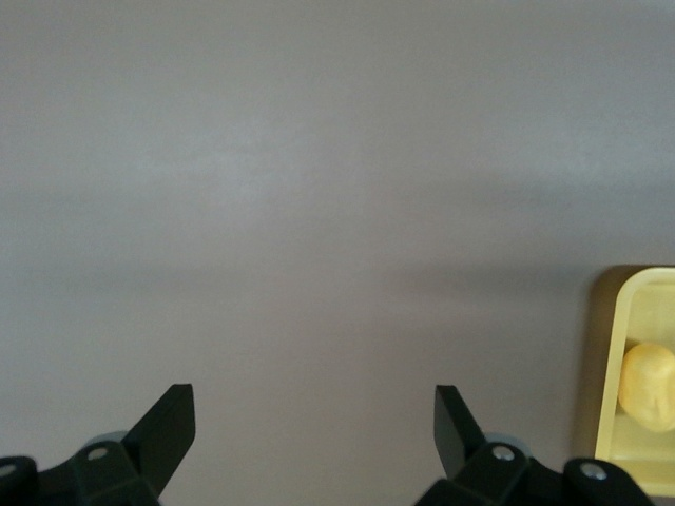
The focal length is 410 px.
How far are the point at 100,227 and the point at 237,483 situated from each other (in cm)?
36.5

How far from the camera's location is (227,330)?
49.2 cm

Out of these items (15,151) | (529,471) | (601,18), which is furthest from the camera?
(15,151)

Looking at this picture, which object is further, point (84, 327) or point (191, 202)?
point (84, 327)

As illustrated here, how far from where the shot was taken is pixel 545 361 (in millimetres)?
460

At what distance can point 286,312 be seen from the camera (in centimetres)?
48.1

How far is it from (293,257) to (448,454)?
0.36 m

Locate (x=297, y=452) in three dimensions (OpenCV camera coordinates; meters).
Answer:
(-0.054, 0.244, 0.509)

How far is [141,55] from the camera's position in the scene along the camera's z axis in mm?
445

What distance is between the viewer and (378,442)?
495 mm

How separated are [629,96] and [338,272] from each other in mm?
348

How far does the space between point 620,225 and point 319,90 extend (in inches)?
13.75

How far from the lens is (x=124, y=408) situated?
52.5 centimetres

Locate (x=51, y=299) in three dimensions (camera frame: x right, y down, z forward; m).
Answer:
(-0.364, 0.053, 0.508)

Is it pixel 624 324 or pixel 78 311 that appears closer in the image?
pixel 624 324

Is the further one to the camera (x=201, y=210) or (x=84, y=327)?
(x=84, y=327)

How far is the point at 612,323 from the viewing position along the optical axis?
44.0 cm

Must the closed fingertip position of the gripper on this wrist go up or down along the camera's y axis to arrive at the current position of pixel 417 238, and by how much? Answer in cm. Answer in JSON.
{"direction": "up", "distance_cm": 8.3}

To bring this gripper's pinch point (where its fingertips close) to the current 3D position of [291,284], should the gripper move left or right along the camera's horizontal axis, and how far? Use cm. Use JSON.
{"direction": "left", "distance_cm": 4.7}

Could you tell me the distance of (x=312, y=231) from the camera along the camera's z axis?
0.46 metres

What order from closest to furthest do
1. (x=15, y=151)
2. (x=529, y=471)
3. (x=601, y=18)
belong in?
(x=529, y=471)
(x=601, y=18)
(x=15, y=151)

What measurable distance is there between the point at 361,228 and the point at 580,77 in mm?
269

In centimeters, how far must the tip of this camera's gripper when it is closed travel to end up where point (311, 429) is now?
37.0

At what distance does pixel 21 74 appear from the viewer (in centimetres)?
46.1

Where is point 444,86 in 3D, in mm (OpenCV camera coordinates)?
(108, -177, 422)

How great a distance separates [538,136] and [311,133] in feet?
0.78

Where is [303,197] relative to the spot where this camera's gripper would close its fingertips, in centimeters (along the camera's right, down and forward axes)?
(-3.2, -12.9, 29.2)
